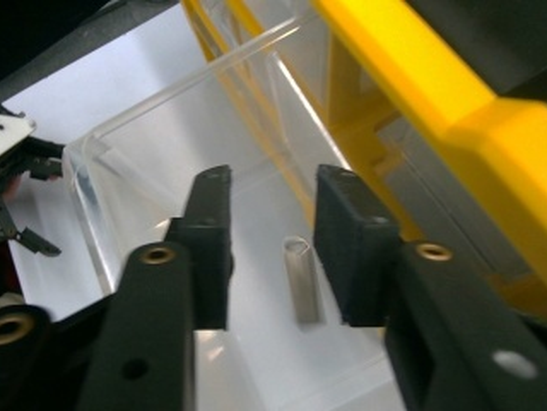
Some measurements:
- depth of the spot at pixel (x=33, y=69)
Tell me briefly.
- The distance between the lens and the spot at pixel (x=33, y=69) is 124.3 centimetres.
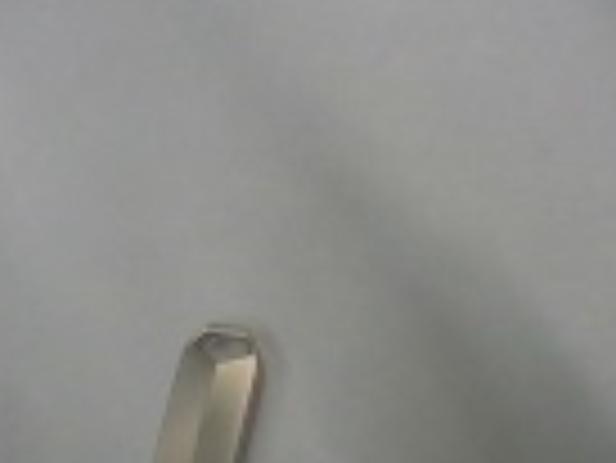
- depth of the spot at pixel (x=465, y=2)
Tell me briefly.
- The distance between the lens and the spot at pixel (x=465, y=2) is 16.7 centimetres.
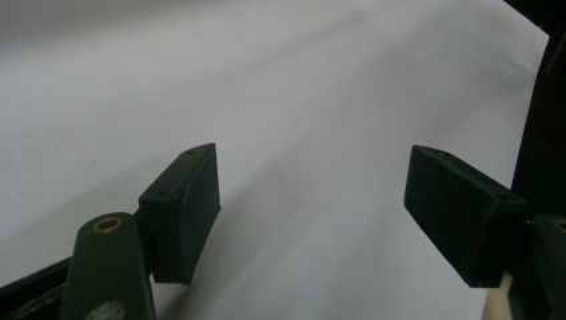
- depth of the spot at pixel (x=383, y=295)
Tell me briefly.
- The distance between the lens and the spot at pixel (x=383, y=295) is 14.1 centimetres.
